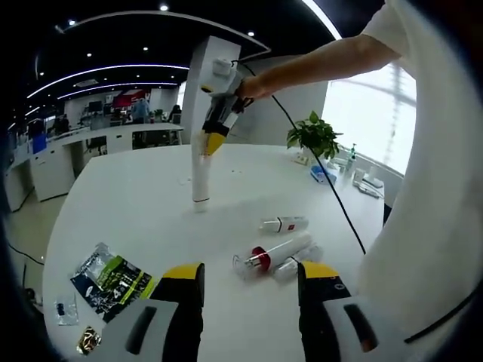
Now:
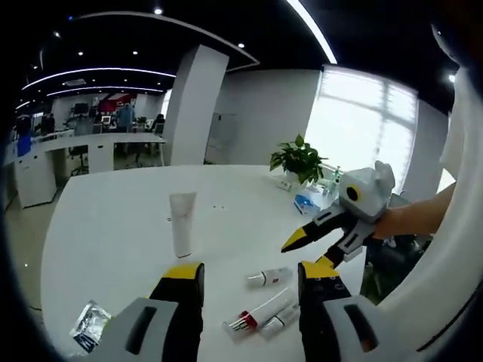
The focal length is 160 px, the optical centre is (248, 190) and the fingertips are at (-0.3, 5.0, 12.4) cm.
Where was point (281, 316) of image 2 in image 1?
[297, 257]
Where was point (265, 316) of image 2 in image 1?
[280, 255]
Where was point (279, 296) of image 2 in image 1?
[295, 240]
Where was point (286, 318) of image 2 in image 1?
[302, 259]
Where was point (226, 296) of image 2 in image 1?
[238, 239]
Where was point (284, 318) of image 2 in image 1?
[301, 259]
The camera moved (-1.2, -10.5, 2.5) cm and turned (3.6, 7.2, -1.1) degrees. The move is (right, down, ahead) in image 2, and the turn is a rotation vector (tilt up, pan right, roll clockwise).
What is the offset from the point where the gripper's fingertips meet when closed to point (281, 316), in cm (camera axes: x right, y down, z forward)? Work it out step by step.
In image 1: (297, 257)
Lens distortion: too large to triangulate
Depth ≈ 23.0 cm
Right of the camera ≈ 6.2 cm
Down from the camera ≈ 23.9 cm
Offset = (right, down, depth) − fingertips = (6.2, 23.9, 23.0) − (-0.3, 5.0, 12.4) = (6.5, 18.9, 10.6) cm
Is that point where the fingertips would close? no
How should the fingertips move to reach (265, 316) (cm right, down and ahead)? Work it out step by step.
In image 1: (280, 255)
Lens distortion: too large to triangulate
Depth ≈ 22.8 cm
Right of the camera ≈ 3.1 cm
Down from the camera ≈ 23.4 cm
Offset = (right, down, depth) − fingertips = (3.1, 23.4, 22.8) − (-0.3, 5.0, 12.4) = (3.4, 18.4, 10.4) cm
Is that point where the fingertips would close? no
